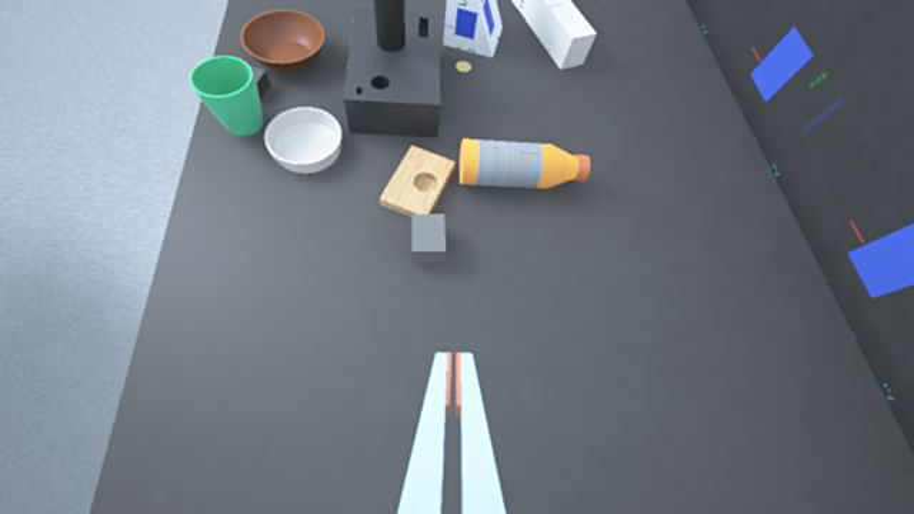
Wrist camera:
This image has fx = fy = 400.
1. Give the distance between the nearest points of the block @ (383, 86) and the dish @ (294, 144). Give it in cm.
1.1 centimeters
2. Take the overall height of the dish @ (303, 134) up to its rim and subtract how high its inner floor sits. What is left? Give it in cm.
1.9 centimeters
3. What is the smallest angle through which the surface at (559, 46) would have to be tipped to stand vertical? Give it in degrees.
0 degrees
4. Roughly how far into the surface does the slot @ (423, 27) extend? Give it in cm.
1.4 centimeters
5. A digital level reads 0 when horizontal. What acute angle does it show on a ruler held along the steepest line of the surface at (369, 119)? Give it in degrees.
90 degrees
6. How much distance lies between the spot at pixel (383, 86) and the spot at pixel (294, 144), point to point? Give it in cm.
12.3 centimeters
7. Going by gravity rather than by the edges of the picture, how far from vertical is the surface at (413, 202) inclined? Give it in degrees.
89 degrees
